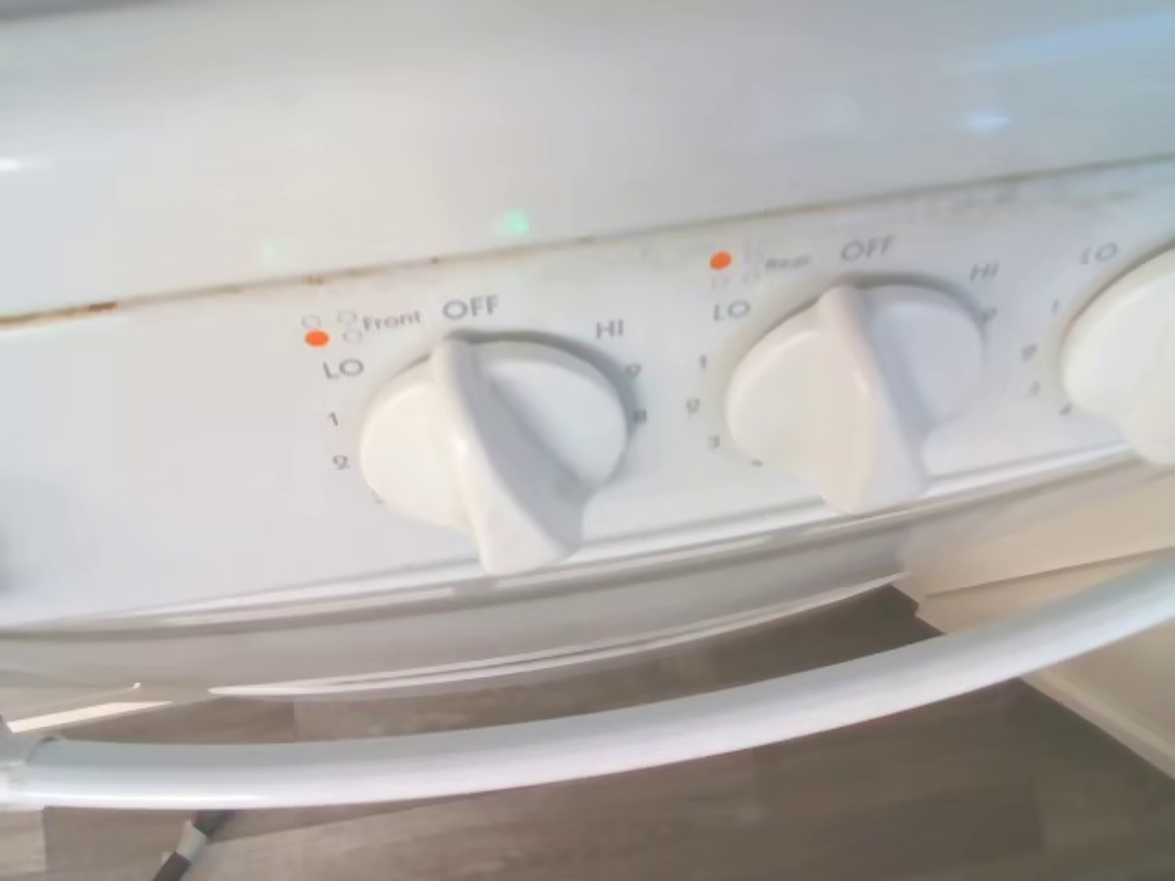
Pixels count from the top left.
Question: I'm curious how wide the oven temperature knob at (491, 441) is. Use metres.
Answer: 0.043 m

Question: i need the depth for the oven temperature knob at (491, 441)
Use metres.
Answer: 0.189 m

